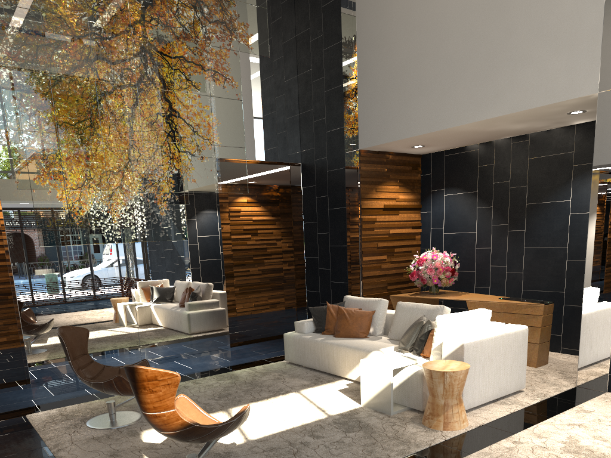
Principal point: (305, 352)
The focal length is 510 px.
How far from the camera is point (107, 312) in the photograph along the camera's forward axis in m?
6.81

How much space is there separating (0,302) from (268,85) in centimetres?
560

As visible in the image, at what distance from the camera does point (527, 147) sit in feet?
21.7

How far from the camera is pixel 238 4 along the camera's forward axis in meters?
6.32

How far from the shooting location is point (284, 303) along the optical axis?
1207cm

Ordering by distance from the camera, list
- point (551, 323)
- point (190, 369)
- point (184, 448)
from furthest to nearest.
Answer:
point (190, 369)
point (551, 323)
point (184, 448)

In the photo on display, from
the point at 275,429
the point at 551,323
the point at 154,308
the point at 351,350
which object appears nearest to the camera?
the point at 275,429

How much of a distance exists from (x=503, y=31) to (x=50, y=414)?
6.05 m

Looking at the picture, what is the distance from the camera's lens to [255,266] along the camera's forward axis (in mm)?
11436

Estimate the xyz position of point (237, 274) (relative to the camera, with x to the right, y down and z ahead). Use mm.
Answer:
(-1484, -1693, 11173)

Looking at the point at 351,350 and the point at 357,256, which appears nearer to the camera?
the point at 351,350

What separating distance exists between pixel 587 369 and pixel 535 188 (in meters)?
2.70

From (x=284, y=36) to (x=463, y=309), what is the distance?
494 cm

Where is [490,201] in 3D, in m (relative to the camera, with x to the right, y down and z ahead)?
(2.57, -2.11, 7.16)

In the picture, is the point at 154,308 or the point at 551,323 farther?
the point at 154,308

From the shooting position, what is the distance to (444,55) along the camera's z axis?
5908 mm

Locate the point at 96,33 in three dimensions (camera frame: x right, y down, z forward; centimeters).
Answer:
(-221, -336, 543)

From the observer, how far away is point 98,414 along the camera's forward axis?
508 centimetres

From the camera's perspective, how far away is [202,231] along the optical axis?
7.45 m

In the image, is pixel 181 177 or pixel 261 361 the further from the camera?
pixel 261 361

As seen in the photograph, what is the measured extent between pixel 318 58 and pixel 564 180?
392 cm

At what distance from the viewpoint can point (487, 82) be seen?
555cm

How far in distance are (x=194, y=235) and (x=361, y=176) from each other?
253 cm
